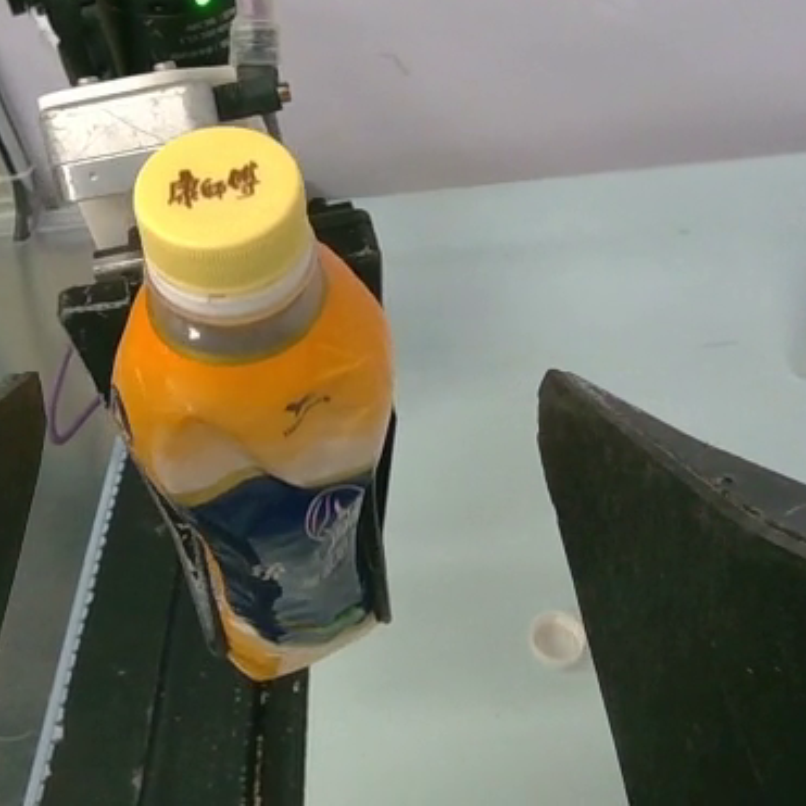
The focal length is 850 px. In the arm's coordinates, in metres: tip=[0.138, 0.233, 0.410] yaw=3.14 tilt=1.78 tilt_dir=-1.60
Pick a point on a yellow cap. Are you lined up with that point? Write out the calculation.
Yellow cap: pixel (222, 192)
Going straight down, the gripper lands: below the picture
Error right in the picture ≈ -0.008 m
Error up in the picture ≈ 0.018 m
Picture right, in the arm's axes = (cos(yaw), sin(yaw)) = (cos(3.14), sin(3.14)) = (-1.000, 0.002)
Picture up, in the arm's axes = (-sin(yaw), cos(yaw)) = (-0.002, -1.000)
Move = error right × picture right + error up × picture up = -0.008 × (-1.000, 0.002) + 0.018 × (-0.002, -1.000) = (0.008, -0.018) m
Target = tip + move = (0.138, 0.233) + (0.008, -0.018) = (0.146, 0.215) m
Length of the move = √(0.008² + (-0.018)²) = 0.01970 m
Lined up (within 0.02 m)? 0.01970 < 0.02, so yes
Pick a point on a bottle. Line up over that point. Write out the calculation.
Bottle: pixel (255, 350)
Going straight down, the gripper lands: below the picture
Error right in the picture ≈ -0.007 m
Error up in the picture ≈ 0.011 m
Picture right, in the arm's axes = (cos(yaw), sin(yaw)) = (cos(3.14), sin(3.14)) = (-1.000, 0.002)
Picture up, in the arm's axes = (-sin(yaw), cos(yaw)) = (-0.002, -1.000)
Move = error right × picture right + error up × picture up = -0.007 × (-1.000, 0.002) + 0.011 × (-0.002, -1.000) = (0.007, -0.011) m
Target = tip + move = (0.138, 0.233) + (0.007, -0.011) = (0.145, 0.222) m
Length of the move = √(0.007² + (-0.011)²) = 0.013 m
Lined up to begin with (within 0.02 m)? 0.013 < 0.02, so yes
